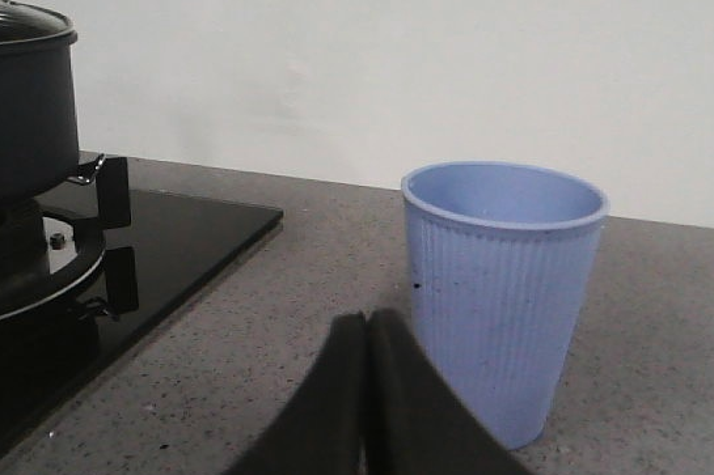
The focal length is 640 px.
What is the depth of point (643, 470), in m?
0.265
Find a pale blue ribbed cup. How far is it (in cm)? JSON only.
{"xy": [502, 232], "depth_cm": 23.1}
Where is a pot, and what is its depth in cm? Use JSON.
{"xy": [12, 104], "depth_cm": 34.0}
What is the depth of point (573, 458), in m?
0.270
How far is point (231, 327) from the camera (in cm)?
36.2
